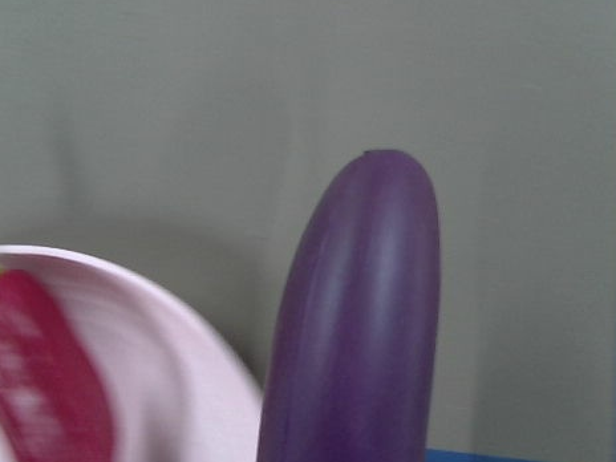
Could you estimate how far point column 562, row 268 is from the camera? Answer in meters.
0.239

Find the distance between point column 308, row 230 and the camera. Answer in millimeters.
147

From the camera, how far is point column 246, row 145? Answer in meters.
0.252

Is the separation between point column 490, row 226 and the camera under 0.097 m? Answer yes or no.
no

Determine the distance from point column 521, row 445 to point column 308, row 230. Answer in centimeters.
14.5

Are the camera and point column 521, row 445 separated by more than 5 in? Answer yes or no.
yes

